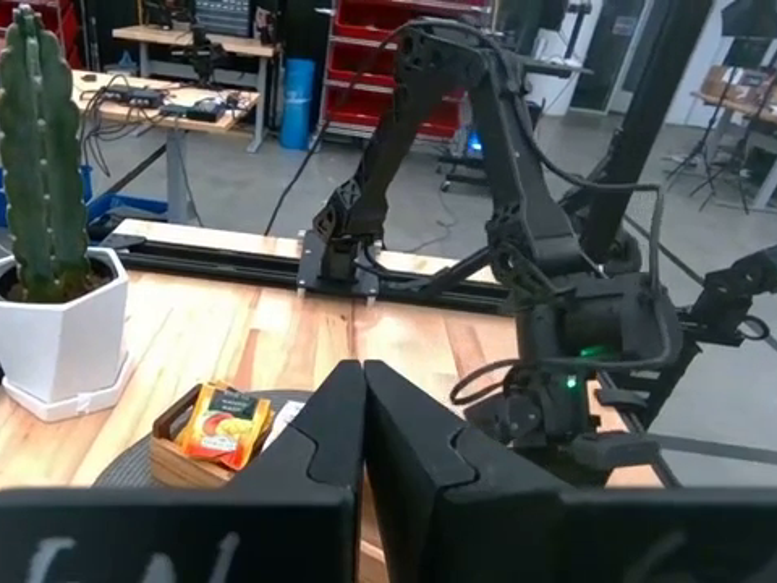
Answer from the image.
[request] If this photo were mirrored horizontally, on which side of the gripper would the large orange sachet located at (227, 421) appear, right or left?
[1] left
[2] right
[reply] [2]
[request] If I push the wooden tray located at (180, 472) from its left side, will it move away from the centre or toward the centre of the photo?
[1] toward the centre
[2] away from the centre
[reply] [1]
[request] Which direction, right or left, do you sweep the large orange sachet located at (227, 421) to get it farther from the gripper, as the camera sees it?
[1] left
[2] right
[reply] [1]
